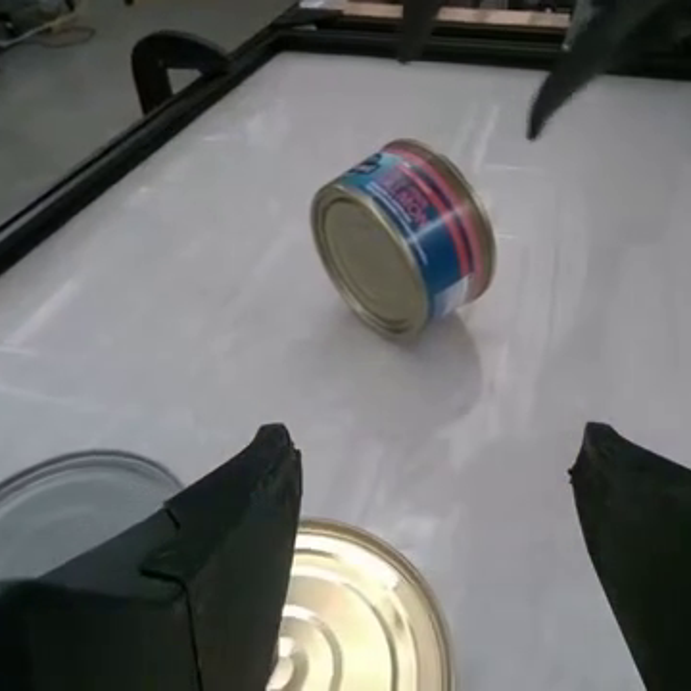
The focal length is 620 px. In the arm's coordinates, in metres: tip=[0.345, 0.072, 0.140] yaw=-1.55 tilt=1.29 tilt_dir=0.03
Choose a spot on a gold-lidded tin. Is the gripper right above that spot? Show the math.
Gold-lidded tin: pixel (357, 613)
Where the gripper would land: (429, 679)
Gap right in the picture: about -0.019 m
Gap up in the picture: about 0.017 m
Picture right, in the arm's axes = (cos(yaw), sin(yaw)) = (cos(-1.55), sin(-1.55)) = (0.021, -1.000)
Picture up, in the arm's axes = (-sin(yaw), cos(yaw)) = (1.000, 0.021)
Move = gap right * picture right + gap up * picture up = -0.019 * (0.021, -1.000) + 0.017 * (1.000, 0.021) = (0.017, 0.019) m
New position = tip + move = (0.345, 0.072) + (0.017, 0.019) = (0.362, 0.091) m
Length of the move = sqrt(0.017^2 + 0.019^2) = 0.025 m
Lined up (within 0.02 m)? 0.025 >= 0.02, so no
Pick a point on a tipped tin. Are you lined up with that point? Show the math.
Tipped tin: pixel (404, 235)
Where the gripper would land: (429, 679)
Gap right in the picture: about -0.002 m
Gap up in the picture: about 0.153 m
Picture right, in the arm's axes = (cos(yaw), sin(yaw)) = (cos(-1.55), sin(-1.55)) = (0.021, -1.000)
Picture up, in the arm's axes = (-sin(yaw), cos(yaw)) = (1.000, 0.021)
Move = gap right * picture right + gap up * picture up = -0.002 * (0.021, -1.000) + 0.153 * (1.000, 0.021) = (0.153, 0.005) m
New position = tip + move = (0.345, 0.072) + (0.153, 0.005) = (0.498, 0.077) m
Length of the move = sqrt(0.153^2 + 0.005^2) = 0.153 m
Lined up (within 0.02 m)? 0.153 >= 0.02, so no
